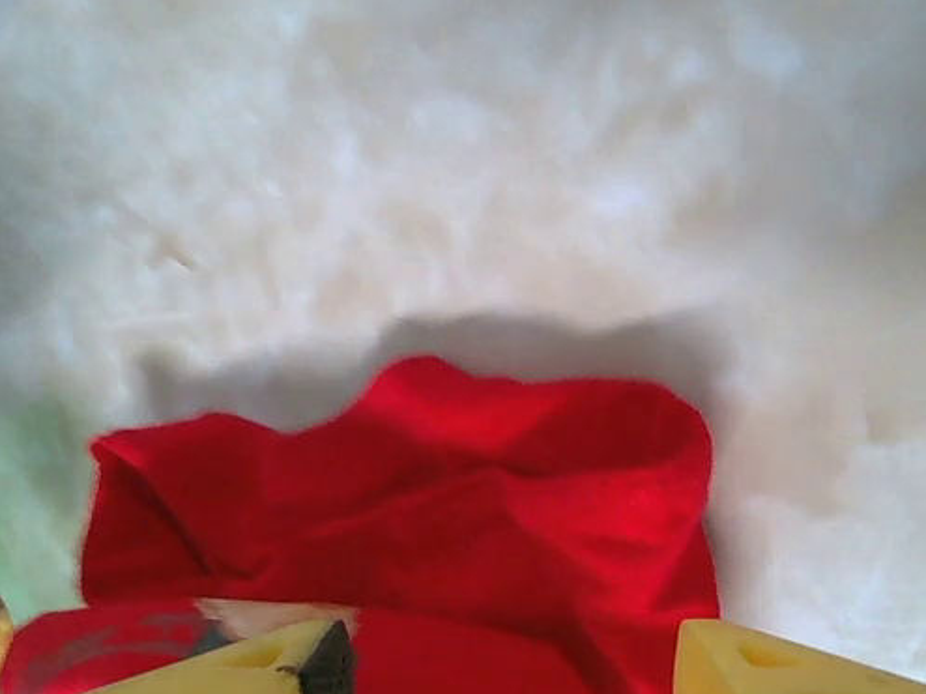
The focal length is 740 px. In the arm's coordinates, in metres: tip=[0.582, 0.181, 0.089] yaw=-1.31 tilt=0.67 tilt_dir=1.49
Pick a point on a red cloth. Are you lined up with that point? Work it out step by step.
Red cloth: at (530, 511)
Spot straight below the gripper: (707, 496)
Gap right in the image ≈ -0.038 m
Gap up in the image ≈ -0.011 m
Image right, in the arm's axes = (cos(yaw), sin(yaw)) = (cos(-1.31), sin(-1.31)) = (0.258, -0.966)
Image up, in the arm's axes = (-sin(yaw), cos(yaw)) = (0.966, 0.258)
Move = gap right · image right + gap up · image up = -0.038 · (0.258, -0.966) + (-0.011) · (0.966, 0.258) = (-0.020, 0.034) m
Target = tip + move = (0.582, 0.181) + (-0.020, 0.034) = (0.562, 0.215) m
Distance to move = √((-0.020)² + 0.034²) = 0.039 m
Lined up (within 0.02 m)? 0.039 ≥ 0.02, so no
